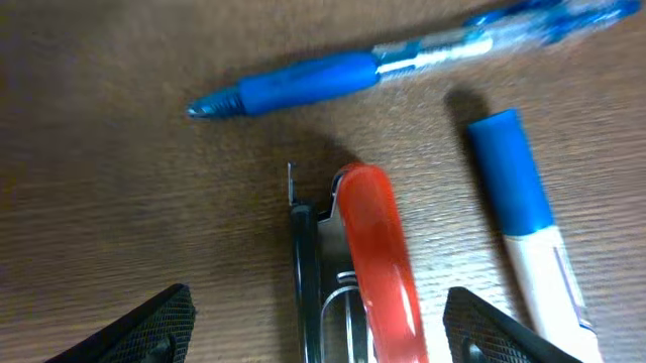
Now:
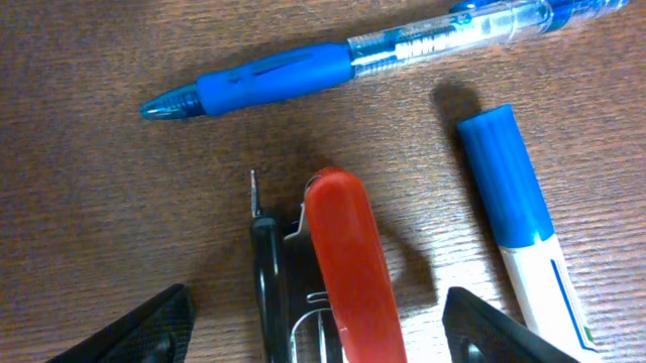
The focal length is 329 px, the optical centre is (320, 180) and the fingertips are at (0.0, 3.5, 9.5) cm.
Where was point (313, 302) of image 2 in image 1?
[342, 281]
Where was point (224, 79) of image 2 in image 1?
[264, 82]
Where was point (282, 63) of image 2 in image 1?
[314, 68]
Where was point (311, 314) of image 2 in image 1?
[340, 292]
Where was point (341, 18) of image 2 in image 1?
[367, 29]
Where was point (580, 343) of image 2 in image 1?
[579, 322]
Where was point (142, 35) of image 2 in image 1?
[188, 43]
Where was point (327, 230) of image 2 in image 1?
[357, 217]
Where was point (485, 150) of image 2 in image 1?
[492, 149]
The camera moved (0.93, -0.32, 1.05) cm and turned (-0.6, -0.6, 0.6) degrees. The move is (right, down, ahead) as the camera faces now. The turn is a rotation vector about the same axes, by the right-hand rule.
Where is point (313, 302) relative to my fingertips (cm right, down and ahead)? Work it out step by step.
In image 1: (342, 281)
Lens distortion: small
Without the rotation = (342, 281) rotated by (0.6, 0.6, -0.6) degrees = (346, 277)
Parallax in x = 346 - 313 = 33 px
Pixels from centre = 346 - 320 = 26 px
Depth = (focal length × move right - pixels from centre × move ahead) / parallax = (329 × 0.93 - 26 × 1.05) / 33 = (305.97 - 27.3) / 33 = 278.67 / 33 = 8.4 cm
Right of the camera = (x - centre x) × depth / focal length = (313 - 320) × 8.4 / 329 = -0.2 cm
Down from the camera = (y - centre y) × depth / focal length = (302 - 180) × 8.4 / 329 = 3.1 cm
From the fingertips = (right, down, depth) - fingertips = (-0.2, 3.1, 8.4) - (0.0, 3.5, 9.5) = (-0.2, -0.4, -1.1) cm
If I closed now, would that point be between the fingertips? yes
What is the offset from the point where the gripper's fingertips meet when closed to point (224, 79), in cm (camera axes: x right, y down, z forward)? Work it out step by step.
In image 1: (264, 82)
Lens distortion: small
Without the rotation = (264, 82) rotated by (0.6, 0.6, -0.6) degrees = (266, 79)
Parallax in x = 266 - 224 = 42 px
Pixels from centre = 266 - 320 = -54 px
Depth = (focal length × move right - pixels from centre × move ahead) / parallax = (329 × 0.93 - (-54) × 1.05) / 42 = (305.97 - (-56.7)) / 42 = 362.67 / 42 = 8.6 cm
Right of the camera = (x - centre x) × depth / focal length = (224 - 320) × 8.6 / 329 = -2.5 cm
Down from the camera = (y - centre y) × depth / focal length = (79 - 180) × 8.6 / 329 = -2.6 cm
From the fingertips = (right, down, depth) - fingertips = (-2.5, -2.6, 8.6) - (0.0, 3.5, 9.5) = (-2.5, -6.1, -0.9) cm
If I closed now, would that point be between the fingertips? no
